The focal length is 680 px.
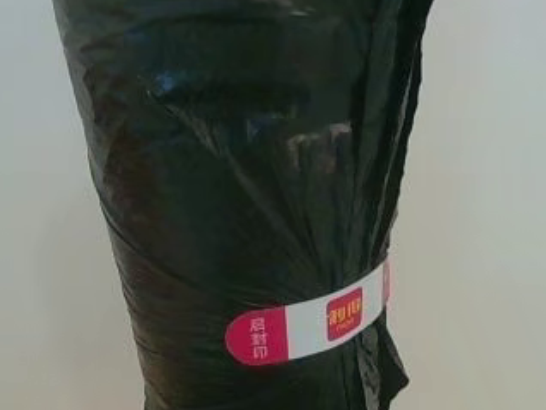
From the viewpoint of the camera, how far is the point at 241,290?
0.10 metres

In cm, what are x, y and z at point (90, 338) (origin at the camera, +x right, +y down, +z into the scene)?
(-6.8, 5.0, 24.4)

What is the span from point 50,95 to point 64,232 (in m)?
0.05

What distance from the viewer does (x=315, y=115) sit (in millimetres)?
90

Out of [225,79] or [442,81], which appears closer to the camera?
[225,79]

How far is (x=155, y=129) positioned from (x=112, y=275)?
0.15 meters

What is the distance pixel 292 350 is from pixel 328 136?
1.38 inches

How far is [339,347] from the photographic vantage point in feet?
0.36

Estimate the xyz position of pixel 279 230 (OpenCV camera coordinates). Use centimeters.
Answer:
(0.1, 0.4, 9.5)

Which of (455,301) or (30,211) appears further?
(455,301)

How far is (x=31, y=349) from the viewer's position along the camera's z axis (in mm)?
245

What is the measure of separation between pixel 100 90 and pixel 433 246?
0.565 feet

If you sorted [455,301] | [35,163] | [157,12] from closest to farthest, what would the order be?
[157,12] < [35,163] < [455,301]

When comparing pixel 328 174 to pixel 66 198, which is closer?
pixel 328 174

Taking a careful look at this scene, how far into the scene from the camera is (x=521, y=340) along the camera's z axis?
26.3cm

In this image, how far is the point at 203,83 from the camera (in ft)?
0.28

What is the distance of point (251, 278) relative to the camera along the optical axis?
98 millimetres

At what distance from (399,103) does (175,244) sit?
0.04 m

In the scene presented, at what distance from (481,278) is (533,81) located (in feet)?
0.24

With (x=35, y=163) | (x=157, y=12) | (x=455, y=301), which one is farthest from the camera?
(x=455, y=301)

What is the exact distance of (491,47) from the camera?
0.671ft

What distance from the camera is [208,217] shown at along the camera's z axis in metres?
0.09

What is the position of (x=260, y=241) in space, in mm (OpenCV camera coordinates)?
(-2, 5, 95)
